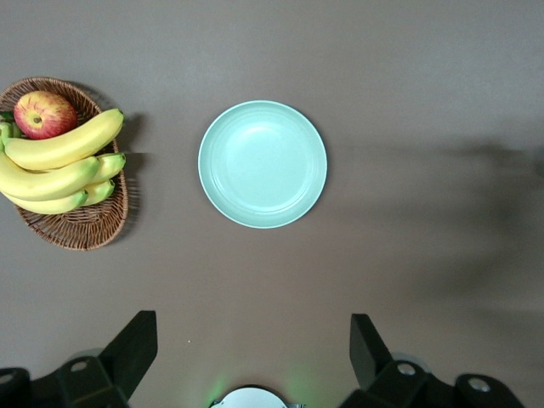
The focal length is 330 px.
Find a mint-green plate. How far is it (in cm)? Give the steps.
Location: (261, 155)
Edges: (198, 164), (326, 164)
Size in pixels = 326 - 198 = 128 px
True size ≈ 19.9 cm
Distance from the camera = focal length × true size / size in pixels = 330 × 19.9 / 128 = 51.3 cm
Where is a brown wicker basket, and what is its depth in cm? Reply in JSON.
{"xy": [86, 229], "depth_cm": 57.5}
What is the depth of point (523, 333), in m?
0.58
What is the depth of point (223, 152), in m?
0.53
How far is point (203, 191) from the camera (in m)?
0.55
